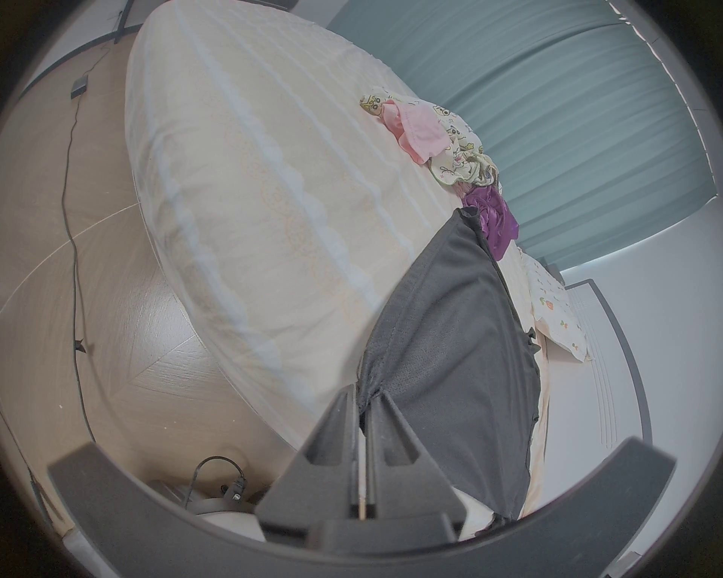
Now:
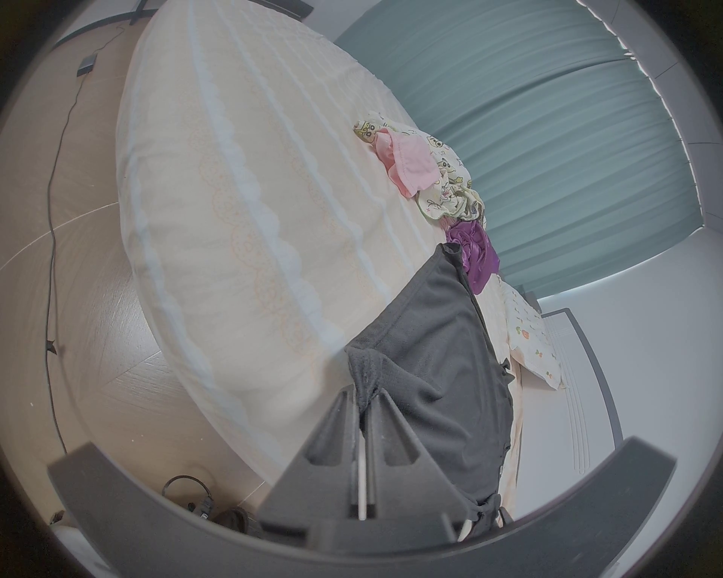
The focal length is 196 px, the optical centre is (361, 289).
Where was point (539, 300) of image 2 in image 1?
[562, 272]
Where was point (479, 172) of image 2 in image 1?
[487, 144]
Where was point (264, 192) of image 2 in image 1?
[286, 154]
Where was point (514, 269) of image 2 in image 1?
[533, 242]
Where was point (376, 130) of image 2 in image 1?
[382, 102]
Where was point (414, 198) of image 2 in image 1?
[426, 164]
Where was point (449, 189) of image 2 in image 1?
[460, 155]
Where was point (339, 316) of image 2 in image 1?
[366, 262]
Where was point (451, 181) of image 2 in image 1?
[462, 148]
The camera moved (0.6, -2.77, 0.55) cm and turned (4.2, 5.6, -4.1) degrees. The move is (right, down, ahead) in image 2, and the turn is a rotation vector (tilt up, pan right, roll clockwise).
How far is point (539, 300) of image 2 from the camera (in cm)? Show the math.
Match in image 1: (562, 272)
Lens distortion: too large to triangulate
Depth by eye ≈ 131.2 cm
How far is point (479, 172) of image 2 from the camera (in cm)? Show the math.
Match in image 1: (487, 144)
Lens distortion: too large to triangulate
Depth by eye ≈ 121.5 cm
